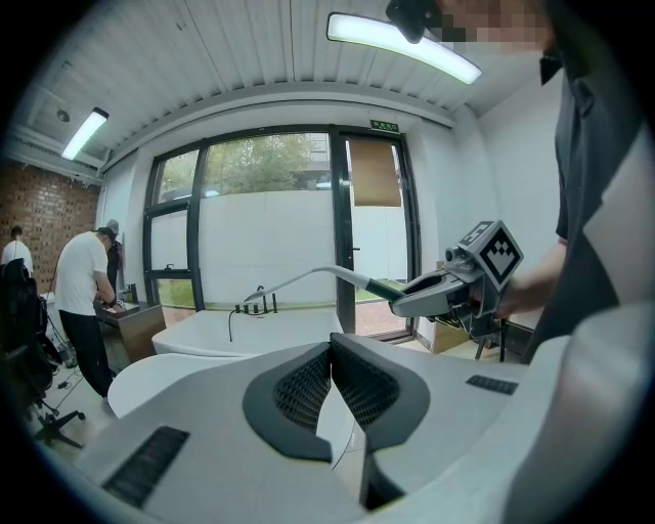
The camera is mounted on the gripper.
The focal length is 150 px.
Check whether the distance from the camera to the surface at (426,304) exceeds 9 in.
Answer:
no
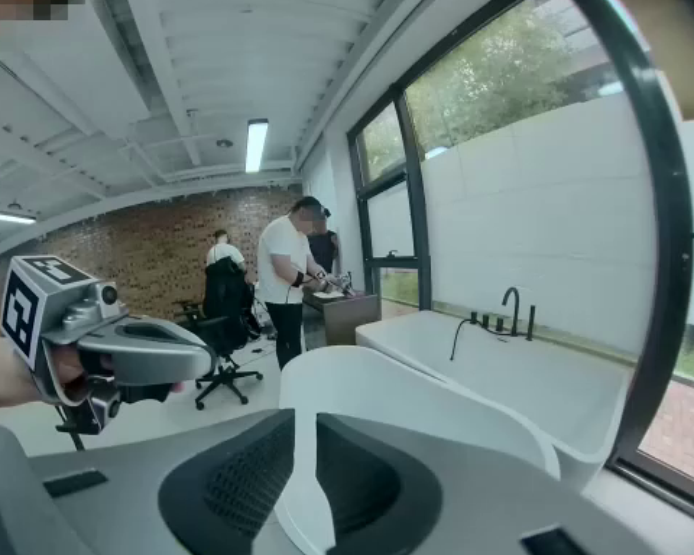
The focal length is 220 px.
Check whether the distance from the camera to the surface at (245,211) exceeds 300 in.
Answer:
no
